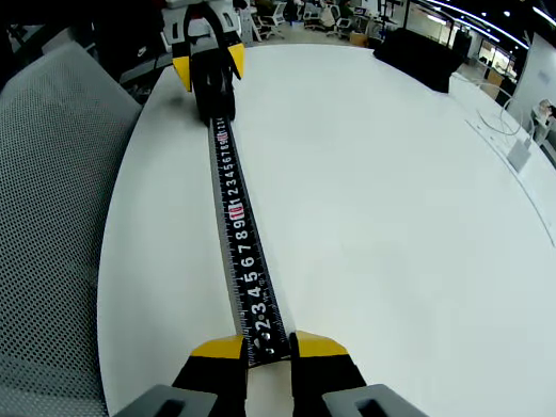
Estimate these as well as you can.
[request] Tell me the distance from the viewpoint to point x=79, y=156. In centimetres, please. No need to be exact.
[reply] around 19 cm
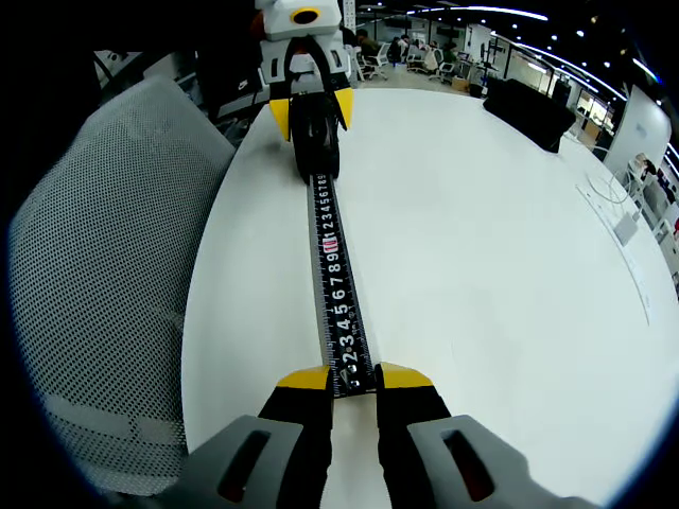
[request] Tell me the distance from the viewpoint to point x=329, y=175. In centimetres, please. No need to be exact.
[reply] around 21 cm
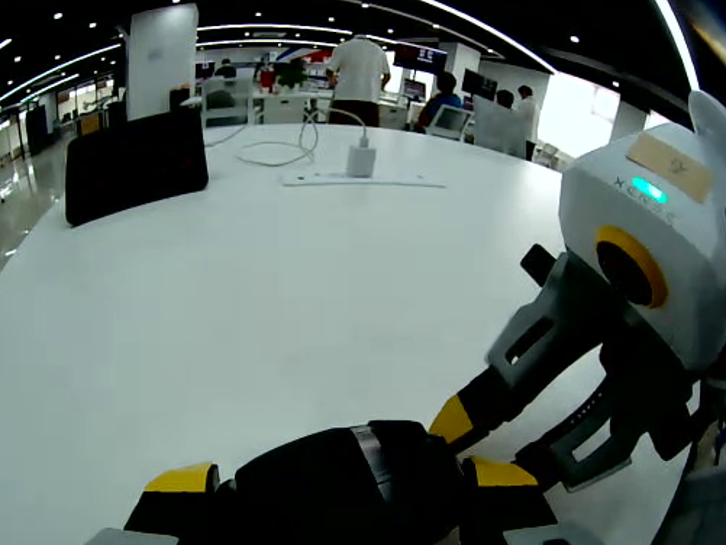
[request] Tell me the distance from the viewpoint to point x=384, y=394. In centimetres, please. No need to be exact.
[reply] around 18 cm
